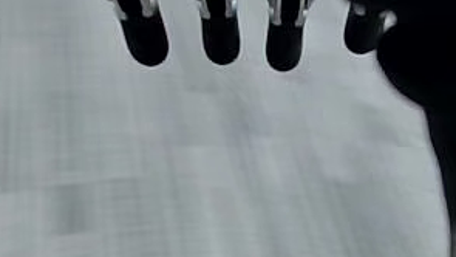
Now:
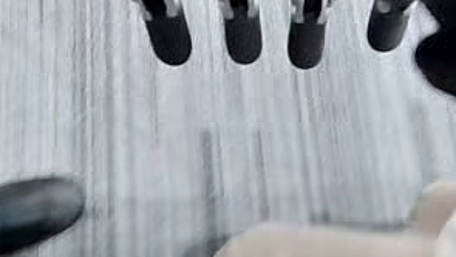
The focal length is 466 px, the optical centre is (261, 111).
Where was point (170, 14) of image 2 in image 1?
on the gripper
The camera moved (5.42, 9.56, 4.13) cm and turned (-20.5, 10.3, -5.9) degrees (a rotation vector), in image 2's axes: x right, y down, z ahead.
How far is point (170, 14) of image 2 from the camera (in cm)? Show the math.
Same point in image 1: it moves with the camera, so can't triangulate
Depth by eye ≈ 14.8 cm
